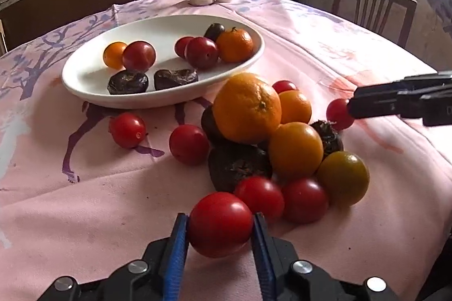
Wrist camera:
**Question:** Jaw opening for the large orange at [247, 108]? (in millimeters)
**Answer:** 43 mm

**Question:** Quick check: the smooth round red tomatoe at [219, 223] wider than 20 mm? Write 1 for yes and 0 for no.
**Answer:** 1

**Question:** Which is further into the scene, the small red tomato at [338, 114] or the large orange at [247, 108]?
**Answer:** the small red tomato

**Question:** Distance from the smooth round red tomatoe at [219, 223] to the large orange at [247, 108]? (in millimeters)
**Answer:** 75 mm

